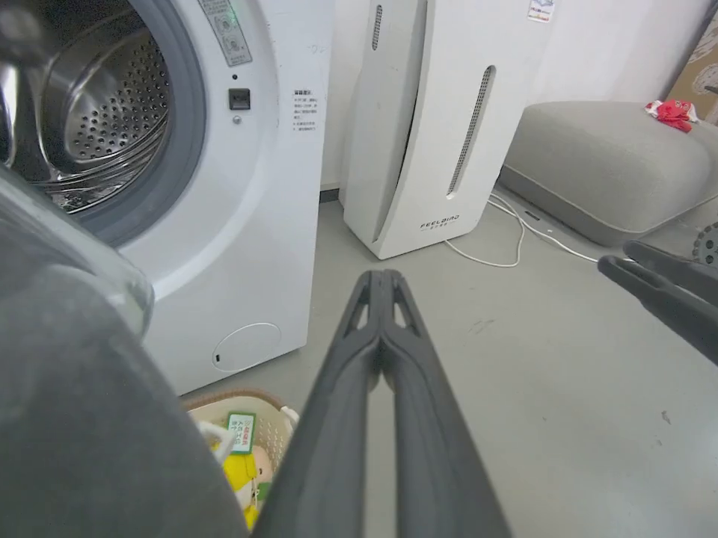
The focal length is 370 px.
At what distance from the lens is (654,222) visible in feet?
3.574

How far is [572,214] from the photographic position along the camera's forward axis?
4.016ft

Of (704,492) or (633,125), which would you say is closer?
(704,492)

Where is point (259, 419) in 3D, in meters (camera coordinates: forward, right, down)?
(0.510, -0.134, 0.203)

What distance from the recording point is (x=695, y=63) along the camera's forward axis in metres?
1.529

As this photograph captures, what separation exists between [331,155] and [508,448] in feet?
2.817

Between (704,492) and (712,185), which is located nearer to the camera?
(704,492)

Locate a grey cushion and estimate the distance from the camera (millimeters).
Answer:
[623,158], 1030 millimeters

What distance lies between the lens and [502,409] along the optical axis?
2.259 ft

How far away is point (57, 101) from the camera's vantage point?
598 millimetres

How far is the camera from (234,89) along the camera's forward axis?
0.386 m

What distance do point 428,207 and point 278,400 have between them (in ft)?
1.989

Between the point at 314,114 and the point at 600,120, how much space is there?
1183 millimetres

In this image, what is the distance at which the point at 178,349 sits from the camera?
546mm

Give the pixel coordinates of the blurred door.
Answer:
(25, 388)

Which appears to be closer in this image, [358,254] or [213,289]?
[213,289]

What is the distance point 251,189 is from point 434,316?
21.35 inches

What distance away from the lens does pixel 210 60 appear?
1.180 feet

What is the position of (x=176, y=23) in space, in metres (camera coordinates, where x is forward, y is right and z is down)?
(0.326, -0.163, -0.220)
